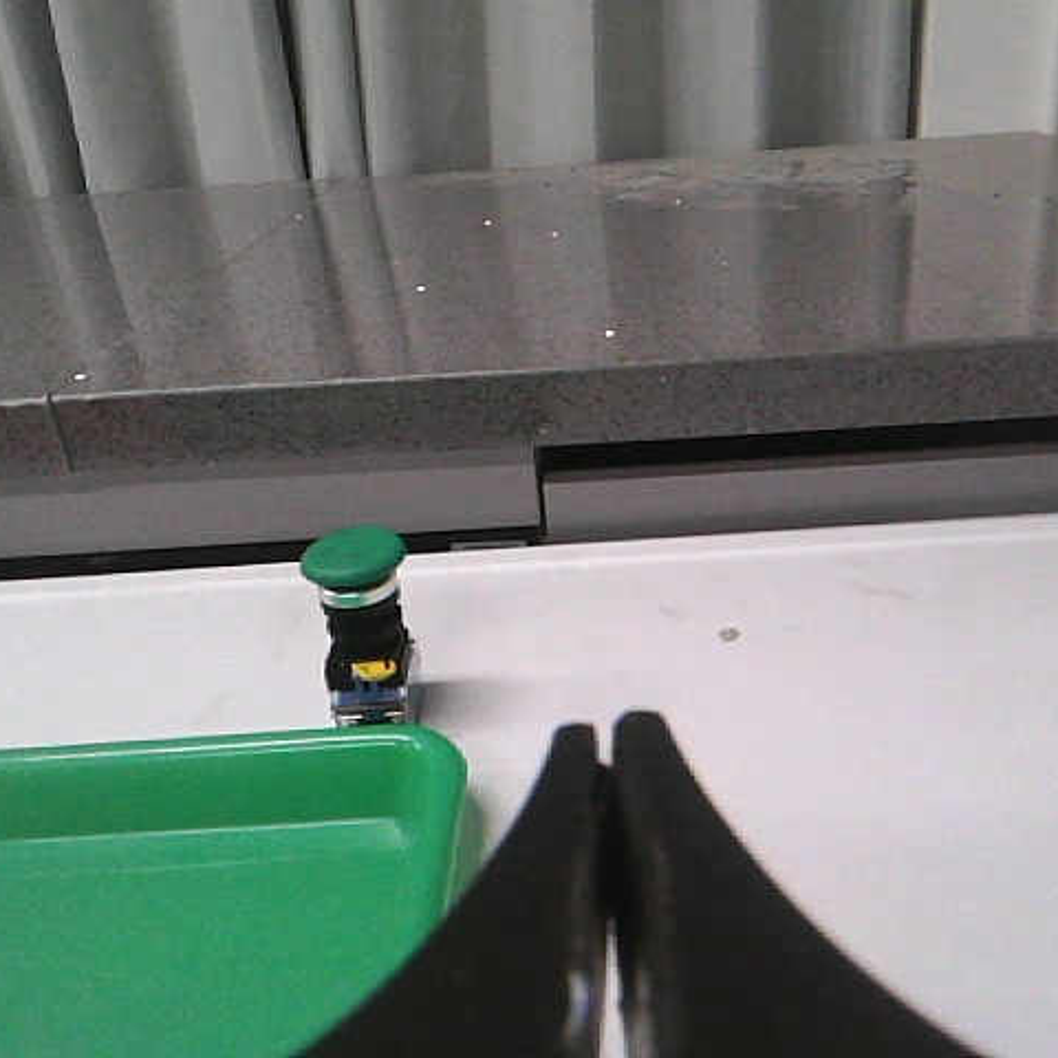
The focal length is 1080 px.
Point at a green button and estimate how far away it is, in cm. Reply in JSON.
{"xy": [358, 556], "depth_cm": 39.9}
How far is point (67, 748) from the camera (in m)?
0.390
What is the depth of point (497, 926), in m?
0.075
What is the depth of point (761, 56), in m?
1.044
